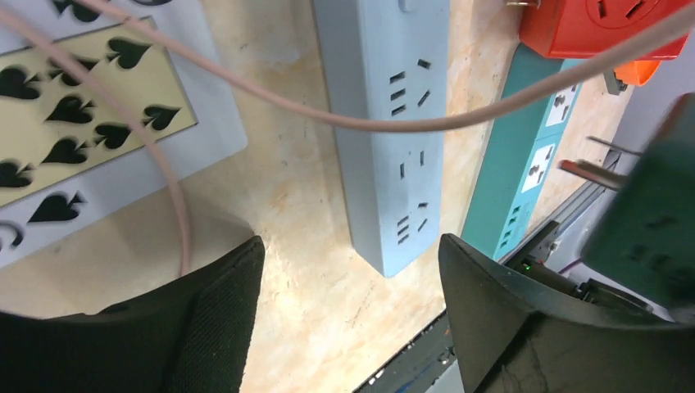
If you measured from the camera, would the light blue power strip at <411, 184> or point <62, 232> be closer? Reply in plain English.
Point <62, 232> is closest.
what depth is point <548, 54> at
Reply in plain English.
Roughly 0.173 m.
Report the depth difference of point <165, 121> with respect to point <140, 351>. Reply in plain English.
0.048 m farther.
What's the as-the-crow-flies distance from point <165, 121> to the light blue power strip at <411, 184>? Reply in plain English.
Approximately 0.102 m.
